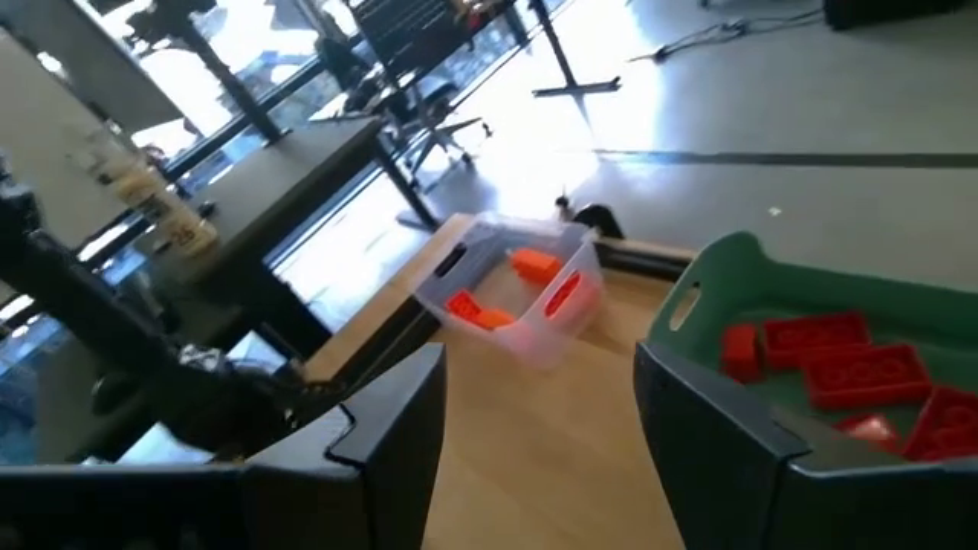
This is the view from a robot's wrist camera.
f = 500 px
<question>What's the distance from my viewpoint to the orange block at pixel (538,266)? Answer in millimetres.</question>
<answer>571 mm</answer>
<question>Depth estimate for the red block at pixel (867,376), please. Answer in millimetres.</question>
<answer>326 mm</answer>
<question>Not the length, the width: how wide is the red block at pixel (867,376)? Answer in millimetres.</question>
<answer>38 mm</answer>
